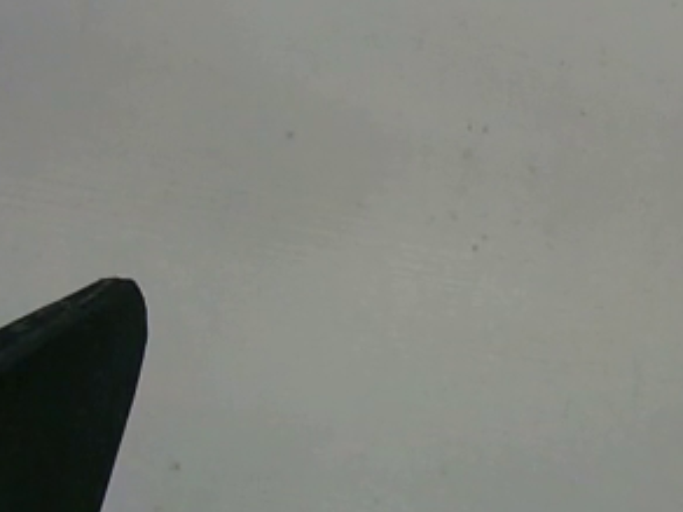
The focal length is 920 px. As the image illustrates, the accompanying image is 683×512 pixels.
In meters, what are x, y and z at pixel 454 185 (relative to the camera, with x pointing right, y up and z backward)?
(0.055, 0.034, -0.434)

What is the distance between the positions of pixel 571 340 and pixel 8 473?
357 millimetres

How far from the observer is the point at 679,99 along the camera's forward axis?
46.1 centimetres

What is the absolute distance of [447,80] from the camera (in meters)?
0.444

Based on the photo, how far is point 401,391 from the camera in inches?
16.48

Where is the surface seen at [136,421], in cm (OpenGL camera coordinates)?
(-8.5, -6.9, -40.3)

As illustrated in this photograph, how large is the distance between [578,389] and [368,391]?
103mm

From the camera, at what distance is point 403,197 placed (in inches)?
16.88

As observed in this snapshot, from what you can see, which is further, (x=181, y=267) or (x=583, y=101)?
(x=583, y=101)

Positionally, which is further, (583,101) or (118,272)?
(583,101)

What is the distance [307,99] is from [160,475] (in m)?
0.179

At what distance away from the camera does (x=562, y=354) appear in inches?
17.08

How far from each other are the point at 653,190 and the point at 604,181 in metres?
0.028

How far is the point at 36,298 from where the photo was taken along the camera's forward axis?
405 millimetres

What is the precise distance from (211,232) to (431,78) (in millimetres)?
129

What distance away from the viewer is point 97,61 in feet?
1.372

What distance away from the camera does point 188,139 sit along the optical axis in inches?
16.62

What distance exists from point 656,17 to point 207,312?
277mm

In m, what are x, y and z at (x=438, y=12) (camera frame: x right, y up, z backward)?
(0.049, 0.122, -0.448)

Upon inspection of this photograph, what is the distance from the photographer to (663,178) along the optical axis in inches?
17.87
